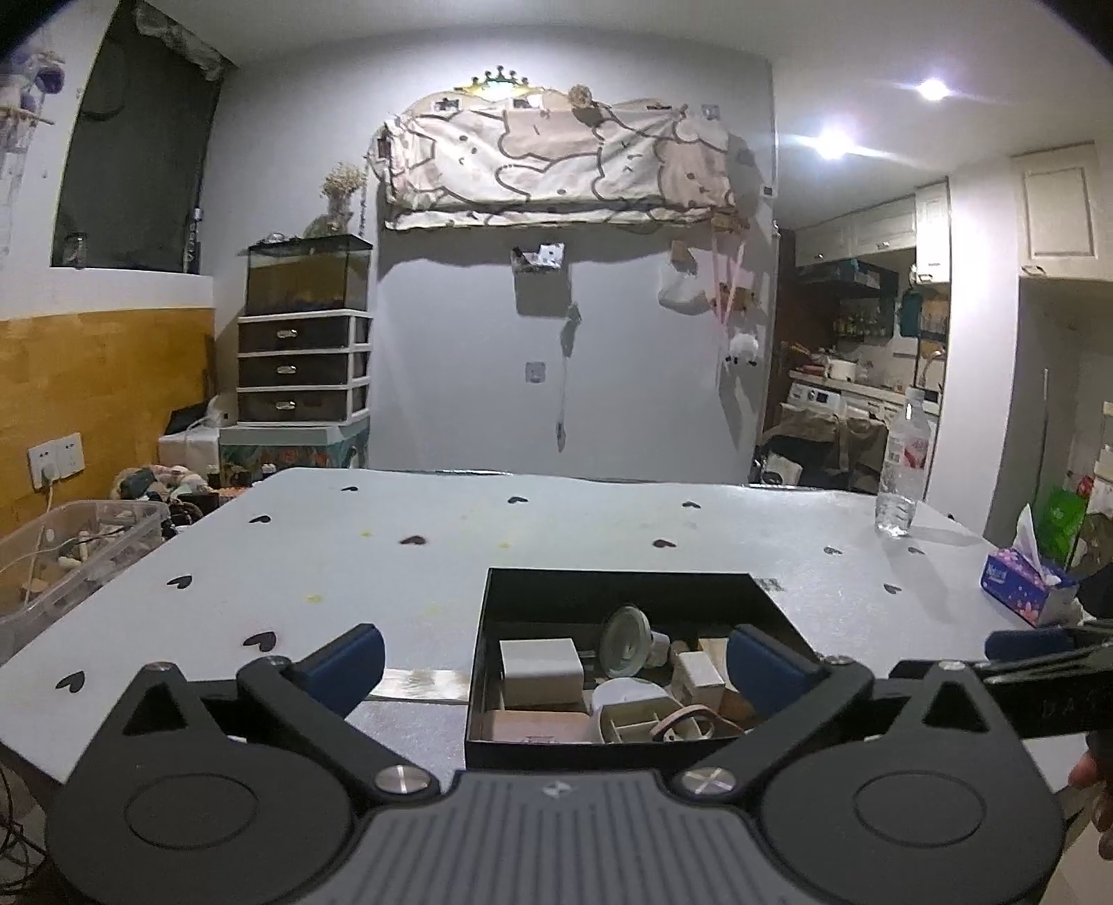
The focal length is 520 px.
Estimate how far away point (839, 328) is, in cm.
320.1
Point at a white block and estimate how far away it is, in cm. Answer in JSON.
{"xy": [541, 670], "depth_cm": 31.6}
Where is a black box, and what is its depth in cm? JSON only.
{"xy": [613, 583], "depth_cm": 37.0}
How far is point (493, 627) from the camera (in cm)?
36.6
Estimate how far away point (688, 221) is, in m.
1.227
